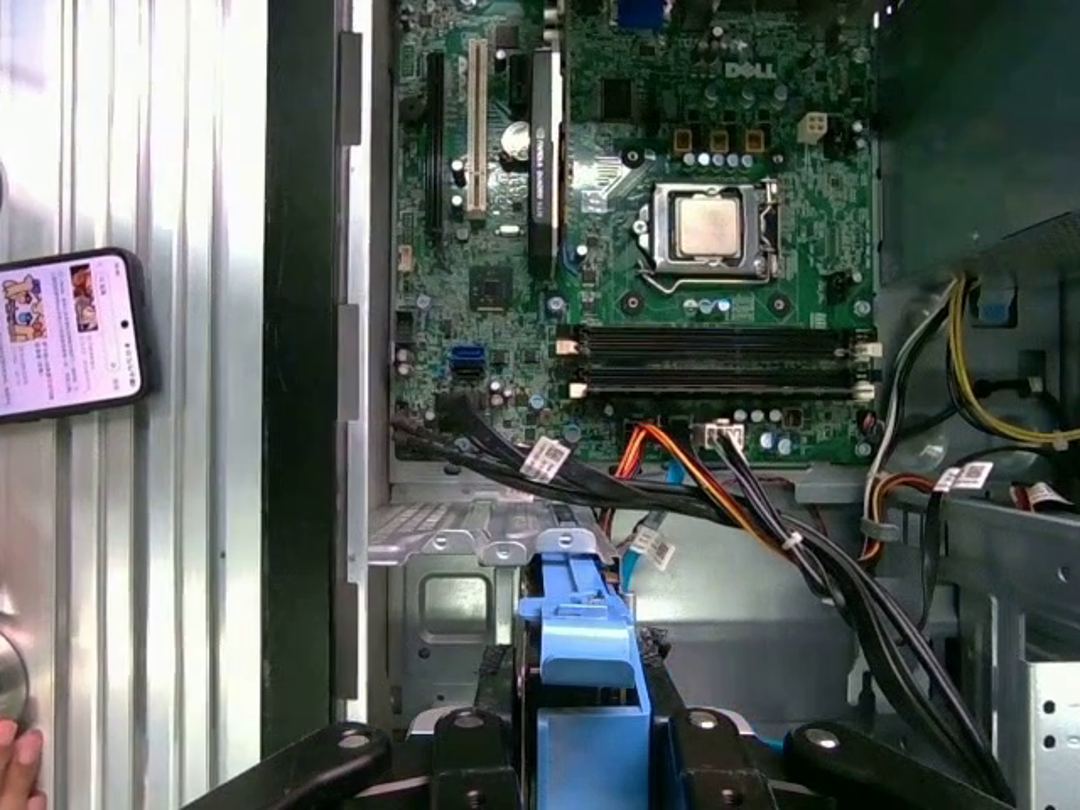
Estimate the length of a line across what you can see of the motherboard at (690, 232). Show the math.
Real span ≈ 24.2 cm
Edge pixels: (397, 232), (871, 232)
Span in pixels = 871 - 397 = 474 px
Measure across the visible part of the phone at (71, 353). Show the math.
Real span ≈ 7.9 cm
Edge pixels: (63, 255), (77, 411)
Span in pixels = √((77 - 63)² + (411 - 255)²) = 157 px
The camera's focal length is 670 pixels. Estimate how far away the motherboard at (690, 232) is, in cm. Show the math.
Depth = focal length · real span / span in pixels = 670 · 24.2 / 474 = 34.2 cm
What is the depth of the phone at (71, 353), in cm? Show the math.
Depth = focal length · real span / span in pixels = 670 · 7.9 / 157 = 33.7 cm
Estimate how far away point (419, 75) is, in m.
0.335
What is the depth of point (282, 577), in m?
0.174
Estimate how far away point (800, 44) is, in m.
0.341
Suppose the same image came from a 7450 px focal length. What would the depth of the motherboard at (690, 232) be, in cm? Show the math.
Depth = focal length · real span / span in pixels = 7450 · 24.2 / 474 = 380.4 cm
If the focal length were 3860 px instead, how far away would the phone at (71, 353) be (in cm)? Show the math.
Depth = focal length · real span / span in pixels = 3860 · 7.9 / 157 = 194.2 cm
